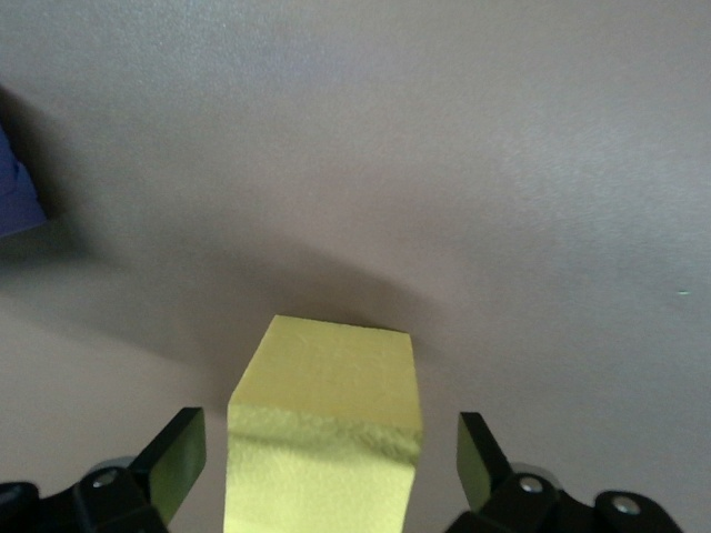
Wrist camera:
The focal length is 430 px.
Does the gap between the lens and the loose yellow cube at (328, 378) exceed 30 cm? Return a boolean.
False

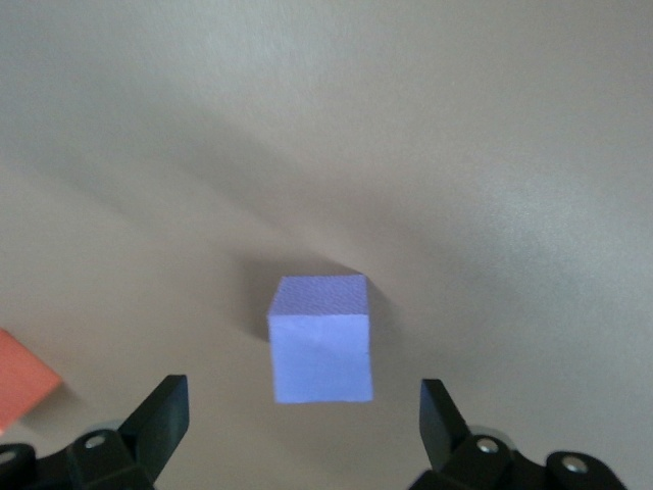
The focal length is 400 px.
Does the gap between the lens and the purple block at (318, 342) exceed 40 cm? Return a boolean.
False

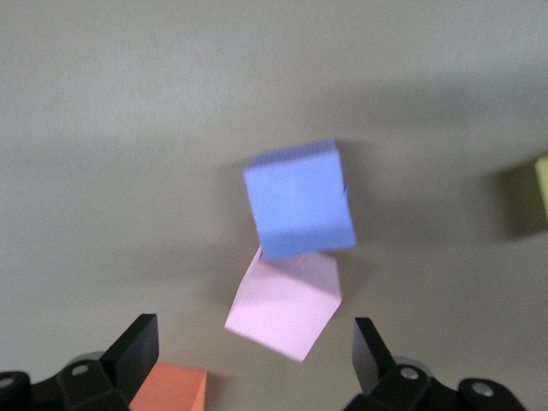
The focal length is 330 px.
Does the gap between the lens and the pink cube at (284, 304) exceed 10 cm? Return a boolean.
True

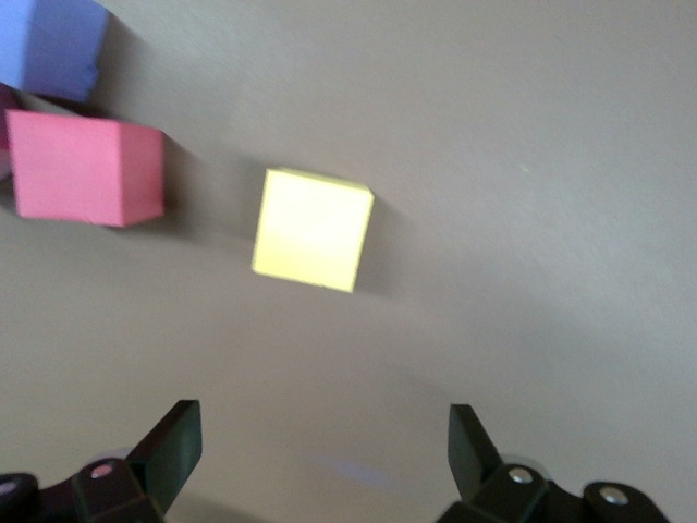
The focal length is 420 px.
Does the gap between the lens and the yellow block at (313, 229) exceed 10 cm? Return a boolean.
True

